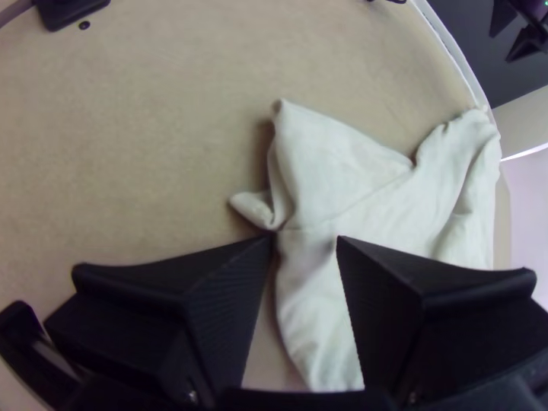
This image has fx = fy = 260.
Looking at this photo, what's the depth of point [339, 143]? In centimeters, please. Maybe 13.9cm.
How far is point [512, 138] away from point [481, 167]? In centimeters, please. Looks like 104.4cm.
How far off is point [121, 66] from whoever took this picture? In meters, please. Close to 0.100m.
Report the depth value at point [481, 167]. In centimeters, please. 25.7cm.
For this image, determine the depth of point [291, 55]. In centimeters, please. 16.1cm, roughly.
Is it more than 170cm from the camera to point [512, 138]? No.
